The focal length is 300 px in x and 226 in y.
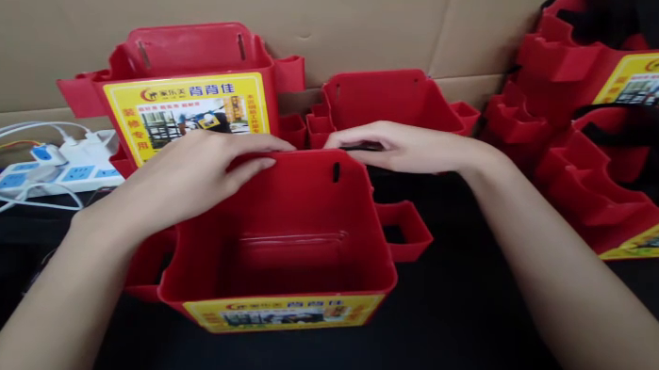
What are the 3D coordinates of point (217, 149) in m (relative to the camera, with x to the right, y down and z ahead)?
(-0.069, -0.028, 0.179)

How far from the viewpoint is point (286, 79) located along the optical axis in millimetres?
263

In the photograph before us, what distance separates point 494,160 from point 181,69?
0.33m

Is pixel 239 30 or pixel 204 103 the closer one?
pixel 204 103

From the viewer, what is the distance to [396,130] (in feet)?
0.81

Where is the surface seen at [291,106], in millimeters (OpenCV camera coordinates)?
(-51, -137, 387)

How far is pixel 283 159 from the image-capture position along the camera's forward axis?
0.24 m

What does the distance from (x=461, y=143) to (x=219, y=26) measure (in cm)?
27.9

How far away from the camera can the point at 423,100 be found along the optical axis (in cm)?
41.5

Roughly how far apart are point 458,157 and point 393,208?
0.242 ft

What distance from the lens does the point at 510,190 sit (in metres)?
0.24

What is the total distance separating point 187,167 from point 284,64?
6.28 inches

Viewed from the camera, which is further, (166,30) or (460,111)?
(460,111)

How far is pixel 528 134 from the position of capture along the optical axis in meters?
0.38

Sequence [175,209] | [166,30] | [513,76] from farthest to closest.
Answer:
[513,76], [166,30], [175,209]

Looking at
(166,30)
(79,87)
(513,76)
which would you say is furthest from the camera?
(513,76)

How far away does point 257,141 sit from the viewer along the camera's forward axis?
0.666 ft

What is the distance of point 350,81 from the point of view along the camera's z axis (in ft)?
1.20

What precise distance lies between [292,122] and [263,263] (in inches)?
8.06

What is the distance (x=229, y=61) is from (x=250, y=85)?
0.11 m

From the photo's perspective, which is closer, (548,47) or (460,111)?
(548,47)

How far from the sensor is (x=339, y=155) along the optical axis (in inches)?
9.89

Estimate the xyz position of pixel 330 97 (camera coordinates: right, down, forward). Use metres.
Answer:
(0.003, -0.151, 0.382)
